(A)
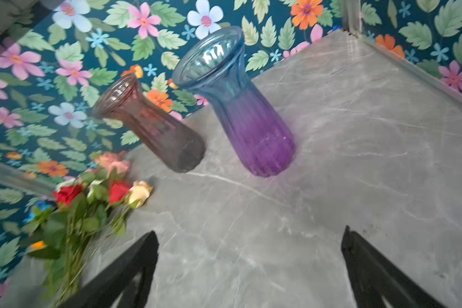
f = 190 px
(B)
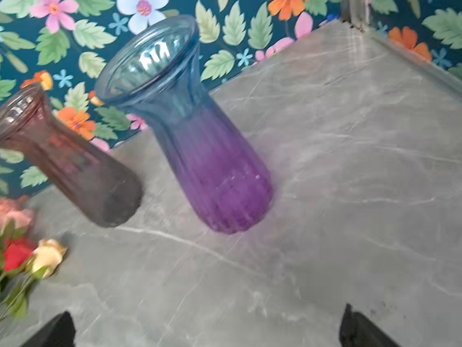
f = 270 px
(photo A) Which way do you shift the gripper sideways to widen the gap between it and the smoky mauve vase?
Right

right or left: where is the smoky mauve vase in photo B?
Left

